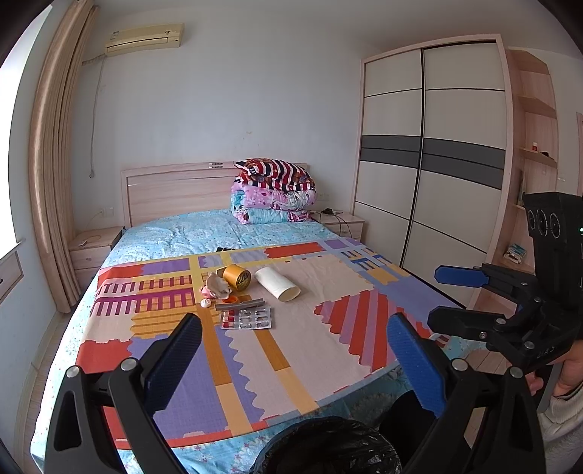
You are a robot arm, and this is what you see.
### Is the yellow tape roll at (237, 277) further away from the camera than the wardrobe at (433, 174)?
No.

### i need the depth for pixel (165, 320)
Tell me briefly.
In camera coordinates, pixel (165, 320) has a depth of 0.36m.

### How far back from pixel (151, 122) is pixel (273, 99) along the optical axis? Tell me briefly.
The depth offset of pixel (273, 99) relative to pixel (151, 122) is 0.37m.

### Tell me whether the white paper cup at (276, 283) is closer to the camera than pixel (107, 217).
Yes.

### Pixel (186, 84) — depth? Answer in a sentence.
From where the picture was taken, pixel (186, 84) is about 1.58m away.

